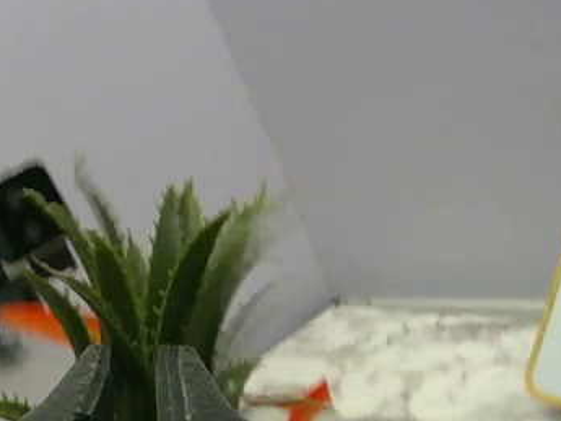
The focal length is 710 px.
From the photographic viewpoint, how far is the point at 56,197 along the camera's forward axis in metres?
0.335

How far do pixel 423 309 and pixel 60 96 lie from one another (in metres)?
0.488

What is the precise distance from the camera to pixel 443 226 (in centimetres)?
83.0

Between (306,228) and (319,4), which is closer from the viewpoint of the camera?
(319,4)

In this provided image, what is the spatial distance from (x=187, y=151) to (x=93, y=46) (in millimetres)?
172

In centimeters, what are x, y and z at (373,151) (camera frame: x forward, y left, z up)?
(85.4, -10.3, 6.6)

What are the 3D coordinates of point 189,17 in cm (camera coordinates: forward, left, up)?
(91.1, 11.9, 24.5)

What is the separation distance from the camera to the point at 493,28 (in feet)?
2.262

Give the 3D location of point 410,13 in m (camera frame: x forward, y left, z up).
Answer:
(0.742, -0.124, 0.193)

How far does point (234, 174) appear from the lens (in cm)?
93.8

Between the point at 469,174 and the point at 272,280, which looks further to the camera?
the point at 272,280

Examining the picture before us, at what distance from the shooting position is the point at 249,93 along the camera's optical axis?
0.958 m

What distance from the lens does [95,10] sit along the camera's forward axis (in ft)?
2.715

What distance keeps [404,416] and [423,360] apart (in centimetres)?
10.4

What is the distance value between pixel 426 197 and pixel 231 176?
25.3 centimetres

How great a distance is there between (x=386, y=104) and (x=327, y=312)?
0.953 feet

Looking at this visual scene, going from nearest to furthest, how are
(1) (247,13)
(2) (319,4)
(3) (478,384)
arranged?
(3) (478,384), (2) (319,4), (1) (247,13)

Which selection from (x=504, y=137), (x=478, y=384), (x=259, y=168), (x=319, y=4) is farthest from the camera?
(x=259, y=168)

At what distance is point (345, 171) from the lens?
0.900 meters

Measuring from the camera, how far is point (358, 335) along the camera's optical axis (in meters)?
0.848

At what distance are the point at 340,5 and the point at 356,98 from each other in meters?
0.103

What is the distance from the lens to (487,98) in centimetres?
72.4

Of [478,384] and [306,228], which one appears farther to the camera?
[306,228]
